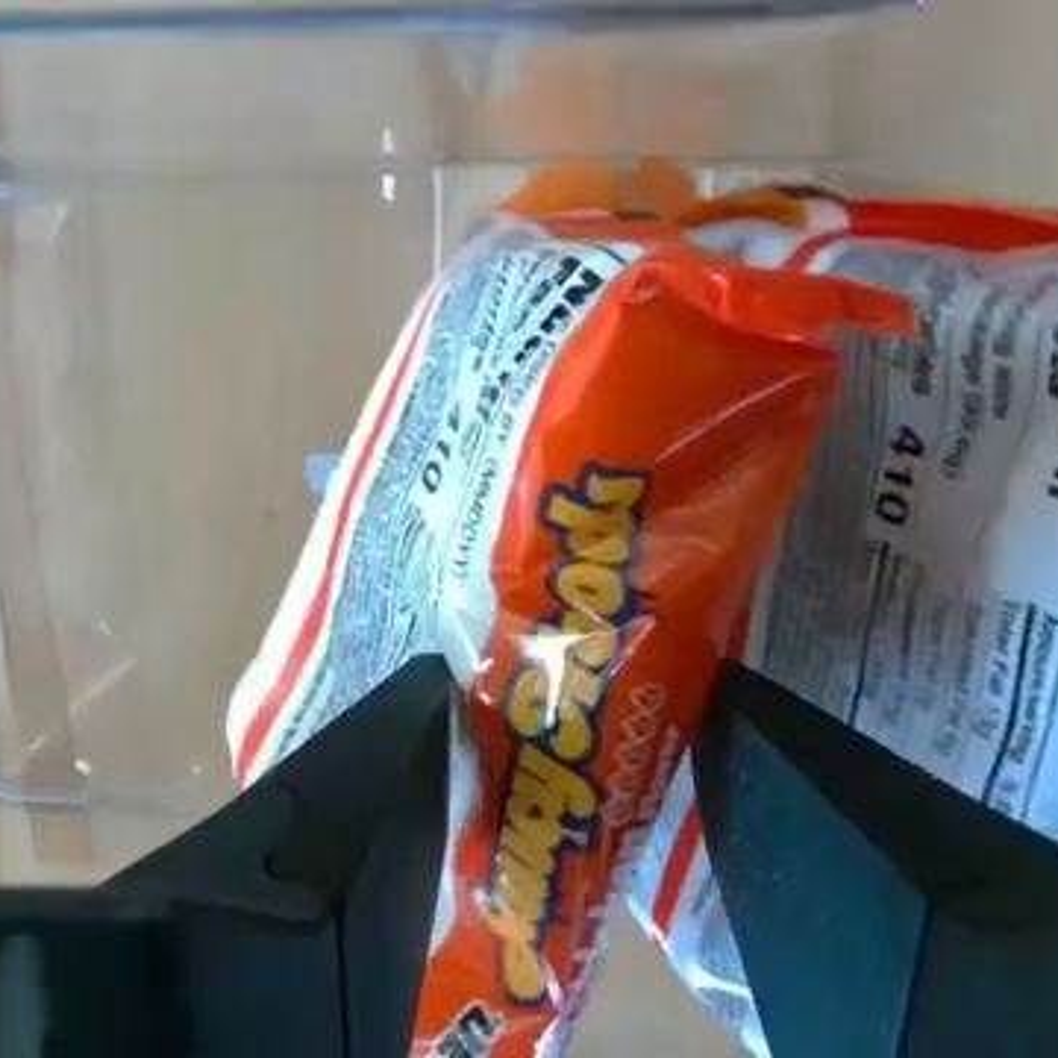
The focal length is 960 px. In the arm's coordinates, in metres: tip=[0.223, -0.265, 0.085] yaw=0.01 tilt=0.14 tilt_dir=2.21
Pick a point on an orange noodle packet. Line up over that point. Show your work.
Orange noodle packet: pixel (562, 636)
Going straight down, the gripper lands at: (585, 702)
Offset right in the picture: about -0.003 m
Offset up in the picture: about 0.013 m
Picture right, in the arm's axes = (cos(yaw), sin(yaw)) = (cos(0.01), sin(0.01)) = (1.000, 0.010)
Picture up, in the arm's axes = (-sin(yaw), cos(yaw)) = (-0.010, 1.000)
Move = offset right * picture right + offset up * picture up = -0.003 * (1.000, 0.010) + 0.013 * (-0.010, 1.000) = (-0.003, 0.013) m
Target = tip + move = (0.223, -0.265) + (-0.003, 0.013) = (0.220, -0.252) m
Length of the move = sqrt((-0.003)^2 + 0.013^2) = 0.013 m
Lined up to begin with (within 0.02 m)? 0.013 < 0.02, so yes
